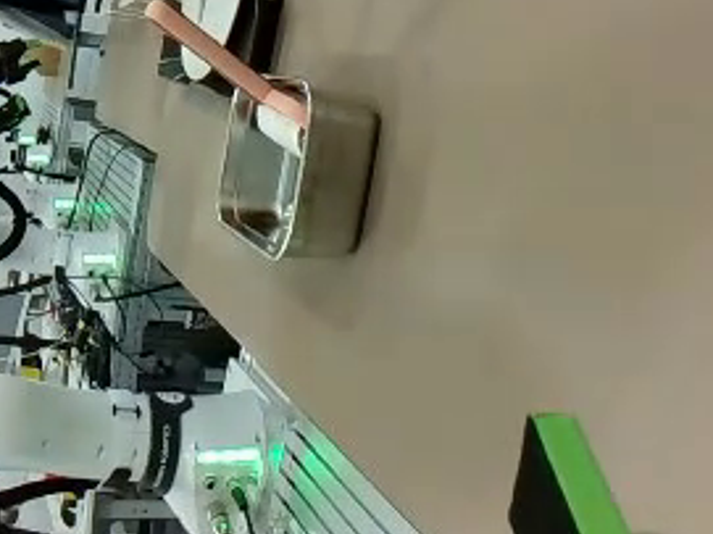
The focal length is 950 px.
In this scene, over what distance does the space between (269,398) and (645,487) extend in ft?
2.692

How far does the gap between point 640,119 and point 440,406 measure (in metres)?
0.212

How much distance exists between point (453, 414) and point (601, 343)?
0.131m

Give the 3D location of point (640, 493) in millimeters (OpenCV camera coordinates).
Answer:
(123, 98, 395)

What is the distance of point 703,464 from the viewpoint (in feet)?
1.198

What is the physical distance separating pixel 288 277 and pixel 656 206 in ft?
1.411

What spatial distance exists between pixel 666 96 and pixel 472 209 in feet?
0.533

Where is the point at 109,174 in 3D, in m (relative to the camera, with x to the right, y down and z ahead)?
(-0.695, -0.255, 2.632)

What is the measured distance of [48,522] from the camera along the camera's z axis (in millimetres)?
2605

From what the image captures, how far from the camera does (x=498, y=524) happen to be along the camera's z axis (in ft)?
1.586

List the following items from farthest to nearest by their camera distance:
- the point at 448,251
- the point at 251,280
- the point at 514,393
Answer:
the point at 251,280
the point at 448,251
the point at 514,393

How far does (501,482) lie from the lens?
1.598 ft

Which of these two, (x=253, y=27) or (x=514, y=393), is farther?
(x=253, y=27)

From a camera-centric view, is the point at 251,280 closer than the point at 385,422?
No

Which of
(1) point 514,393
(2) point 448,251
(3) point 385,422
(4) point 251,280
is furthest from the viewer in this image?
(4) point 251,280

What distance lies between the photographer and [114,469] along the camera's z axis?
3.603 feet

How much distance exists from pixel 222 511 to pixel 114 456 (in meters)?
0.150

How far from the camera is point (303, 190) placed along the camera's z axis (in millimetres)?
625

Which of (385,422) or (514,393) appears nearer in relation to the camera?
(514,393)

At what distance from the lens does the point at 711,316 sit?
371mm

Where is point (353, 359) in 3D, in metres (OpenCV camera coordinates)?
(-0.001, 0.064, 0.660)

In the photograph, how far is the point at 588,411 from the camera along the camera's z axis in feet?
1.427

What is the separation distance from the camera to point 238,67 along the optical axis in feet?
2.195
